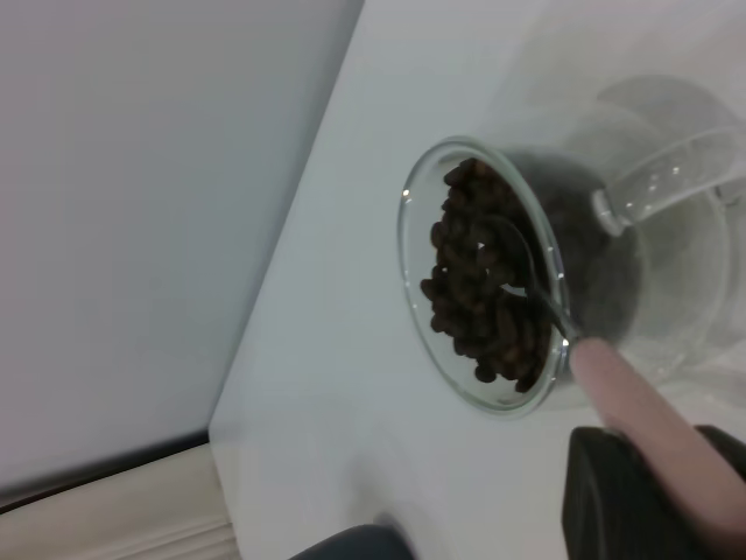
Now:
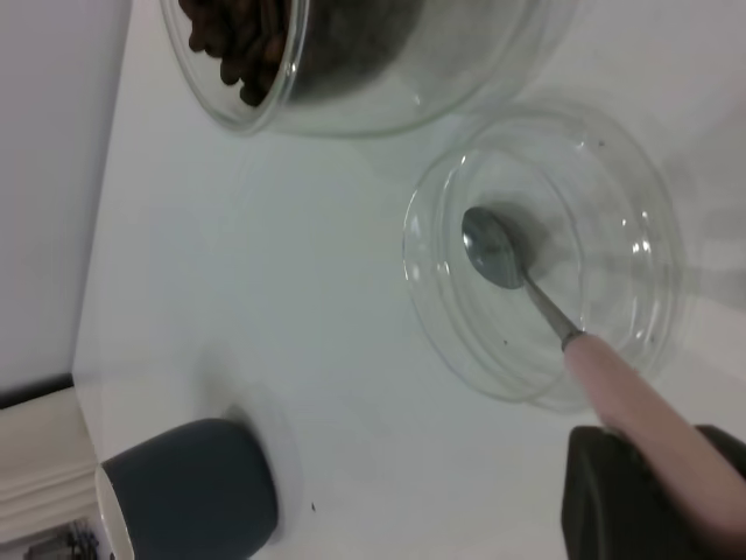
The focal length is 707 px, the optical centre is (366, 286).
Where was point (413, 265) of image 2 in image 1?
hidden
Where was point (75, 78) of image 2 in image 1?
[250, 211]
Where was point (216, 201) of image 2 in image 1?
[381, 340]
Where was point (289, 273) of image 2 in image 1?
[455, 424]
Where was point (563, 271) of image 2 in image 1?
hidden
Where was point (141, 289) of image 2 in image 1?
[293, 385]
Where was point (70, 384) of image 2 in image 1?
[206, 441]
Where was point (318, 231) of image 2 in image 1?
hidden
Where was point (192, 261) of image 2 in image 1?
[351, 380]
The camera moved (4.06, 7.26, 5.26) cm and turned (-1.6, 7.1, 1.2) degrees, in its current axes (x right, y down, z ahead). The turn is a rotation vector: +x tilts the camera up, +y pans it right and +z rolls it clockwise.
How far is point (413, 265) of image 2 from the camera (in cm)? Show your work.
In image 1: hidden, so can't triangulate
Depth ≈ 26.7 cm
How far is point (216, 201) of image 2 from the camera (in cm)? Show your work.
In image 1: (381, 340)
Lens distortion: small
Corrected for the turn = (381, 340) rotated by (1.6, -7.1, -1.2) degrees = (294, 321)
Disparity in y = 321 - 201 = 120 px
Pixels from centre = 321 - 286 = 35 px
Depth = (focal length · move down - pixels from centre · move ahead) / disparity = (707 · 7.26 - 35 · 5.26) / 120 = (5132.82 - 184.1) / 120 = 4948.72 / 120 = 41.2 cm
